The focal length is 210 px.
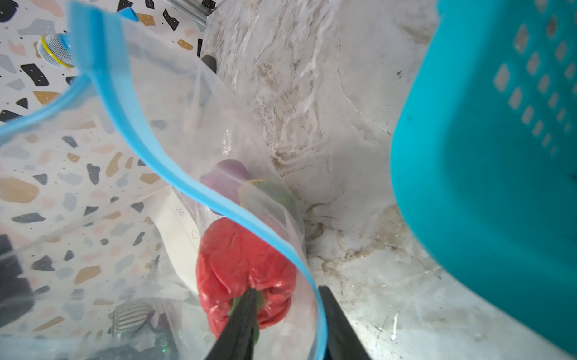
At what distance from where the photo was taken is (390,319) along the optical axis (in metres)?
0.15

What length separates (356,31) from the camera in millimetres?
208

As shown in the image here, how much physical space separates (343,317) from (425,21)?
203 millimetres

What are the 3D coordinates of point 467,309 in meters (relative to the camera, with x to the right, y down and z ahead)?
(0.106, 0.072, 0.125)

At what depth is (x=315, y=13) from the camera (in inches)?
10.07

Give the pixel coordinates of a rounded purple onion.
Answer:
[228, 171]

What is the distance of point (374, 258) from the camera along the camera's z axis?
0.17m

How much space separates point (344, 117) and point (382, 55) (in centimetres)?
5.7

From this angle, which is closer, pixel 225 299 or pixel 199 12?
pixel 225 299

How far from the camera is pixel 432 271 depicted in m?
0.14

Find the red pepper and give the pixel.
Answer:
(241, 262)

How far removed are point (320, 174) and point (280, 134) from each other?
88 mm

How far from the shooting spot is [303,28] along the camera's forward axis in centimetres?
26.8

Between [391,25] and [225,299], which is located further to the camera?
[391,25]

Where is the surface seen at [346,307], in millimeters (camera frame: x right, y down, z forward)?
(49, 101, 179)

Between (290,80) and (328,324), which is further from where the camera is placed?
(290,80)

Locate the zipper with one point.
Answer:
[195,190]

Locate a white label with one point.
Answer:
(179, 240)

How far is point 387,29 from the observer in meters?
0.18

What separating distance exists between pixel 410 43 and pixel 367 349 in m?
0.23

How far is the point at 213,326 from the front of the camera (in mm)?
103
